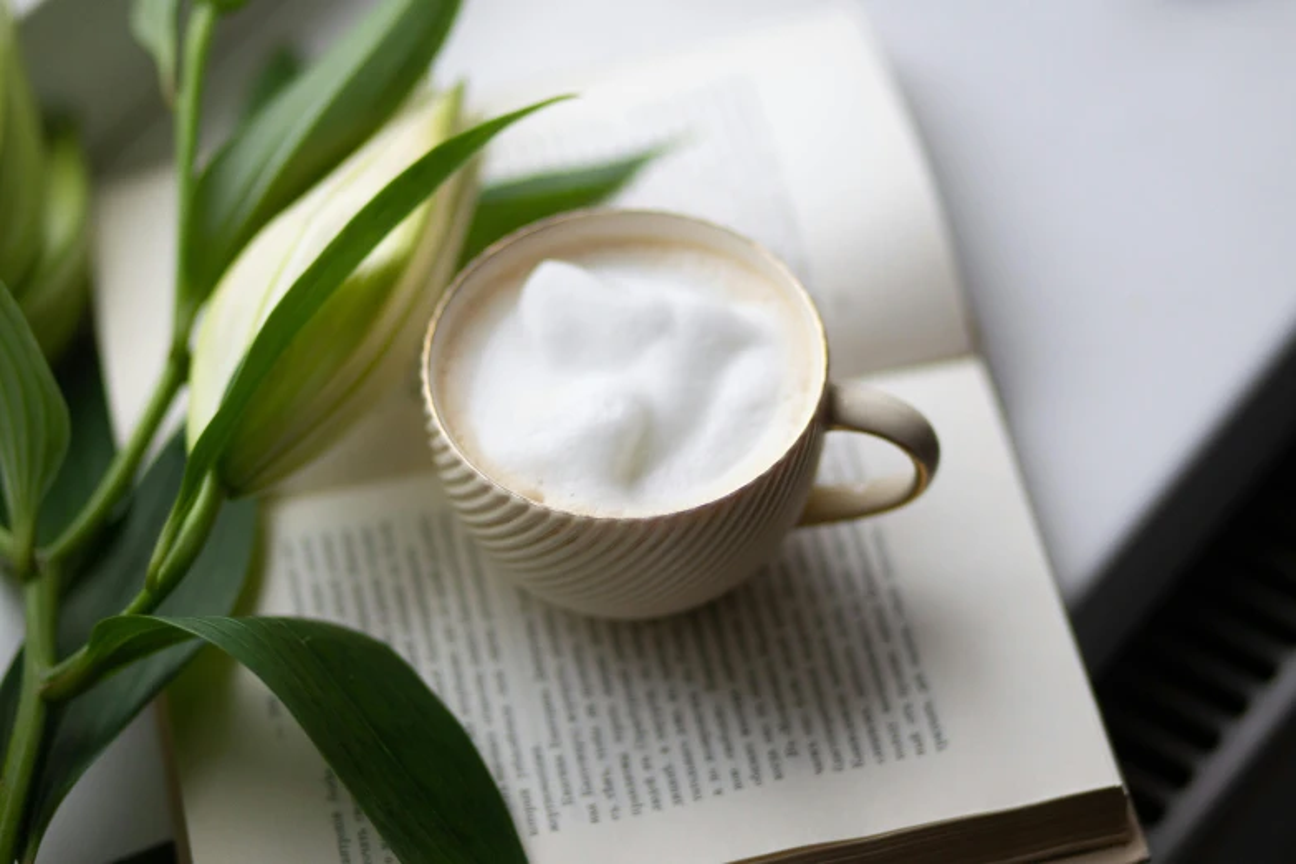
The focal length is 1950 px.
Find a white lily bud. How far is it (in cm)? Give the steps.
Pixel: (351, 313)
Edges: (222, 482), (460, 91)
Span in the image = √((460 − 222)² + (482 − 91)²) = 458 px
Physical span ≈ 10.2 cm
Depth = focal length × physical span / span in the image = 1950 × 10.2 / 458 = 43.4 cm
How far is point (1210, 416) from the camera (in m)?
0.487
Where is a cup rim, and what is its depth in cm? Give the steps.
Pixel: (601, 214)
Edges: (419, 360), (826, 353)
Span in the image = √((826 − 419)² + (360 − 353)²) = 407 px
Physical span ≈ 8.9 cm
Depth = focal length × physical span / span in the image = 1950 × 8.9 / 407 = 42.6 cm
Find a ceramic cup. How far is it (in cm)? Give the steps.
Pixel: (686, 533)
Edges: (427, 424), (924, 484)
Span in the image = √((924 − 427)² + (484 − 424)²) = 501 px
Physical span ≈ 10.6 cm
Depth = focal length × physical span / span in the image = 1950 × 10.6 / 501 = 41.3 cm
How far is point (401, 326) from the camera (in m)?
0.443
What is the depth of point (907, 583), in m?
0.463
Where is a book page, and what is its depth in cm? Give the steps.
Pixel: (699, 691)
Edges: (176, 724), (1070, 638)
Span in the image = √((1070 − 176)² + (724 − 638)²) = 898 px
Physical span ≈ 20.6 cm
Depth = focal length × physical span / span in the image = 1950 × 20.6 / 898 = 44.7 cm
